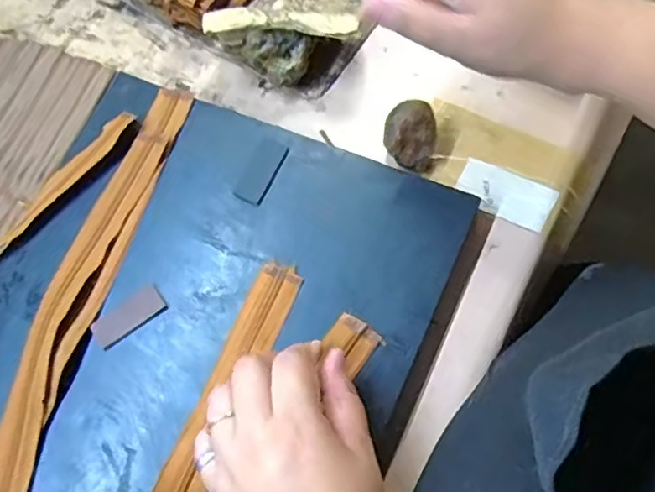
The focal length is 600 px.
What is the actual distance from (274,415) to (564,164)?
277 millimetres

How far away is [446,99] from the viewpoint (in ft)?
1.532

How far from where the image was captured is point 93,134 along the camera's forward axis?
460 mm

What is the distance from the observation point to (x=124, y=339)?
1.314 ft

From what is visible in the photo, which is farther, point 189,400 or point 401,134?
point 401,134

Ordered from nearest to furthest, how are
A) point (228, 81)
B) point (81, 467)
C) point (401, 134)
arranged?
point (81, 467), point (401, 134), point (228, 81)

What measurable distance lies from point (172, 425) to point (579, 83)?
31.9 cm

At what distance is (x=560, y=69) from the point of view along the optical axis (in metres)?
0.340

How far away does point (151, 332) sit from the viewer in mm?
401

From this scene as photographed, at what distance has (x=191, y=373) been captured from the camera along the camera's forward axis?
390mm

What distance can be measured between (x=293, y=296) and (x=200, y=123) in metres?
0.153

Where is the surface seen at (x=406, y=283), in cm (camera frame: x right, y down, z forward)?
(5.2, 2.5, 39.9)

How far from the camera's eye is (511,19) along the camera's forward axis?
0.329 metres

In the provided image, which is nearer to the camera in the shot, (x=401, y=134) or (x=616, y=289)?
(x=616, y=289)

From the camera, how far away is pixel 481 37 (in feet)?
1.101

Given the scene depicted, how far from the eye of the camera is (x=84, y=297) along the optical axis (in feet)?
1.331

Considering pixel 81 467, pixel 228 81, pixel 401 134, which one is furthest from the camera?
pixel 228 81

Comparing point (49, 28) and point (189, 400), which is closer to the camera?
point (189, 400)

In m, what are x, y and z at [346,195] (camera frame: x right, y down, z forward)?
(0.014, -0.036, 0.424)

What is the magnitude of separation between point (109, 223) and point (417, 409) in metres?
0.243

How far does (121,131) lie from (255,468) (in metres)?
0.272

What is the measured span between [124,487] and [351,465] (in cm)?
15.8

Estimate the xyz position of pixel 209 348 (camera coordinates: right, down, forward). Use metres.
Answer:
(-0.077, 0.067, 0.395)
